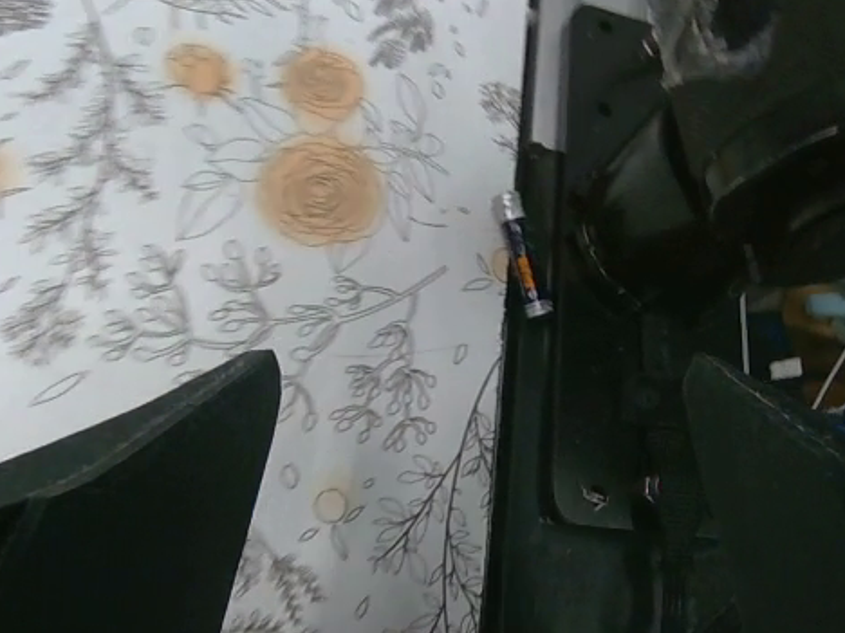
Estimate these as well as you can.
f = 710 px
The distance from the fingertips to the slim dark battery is 11 centimetres.
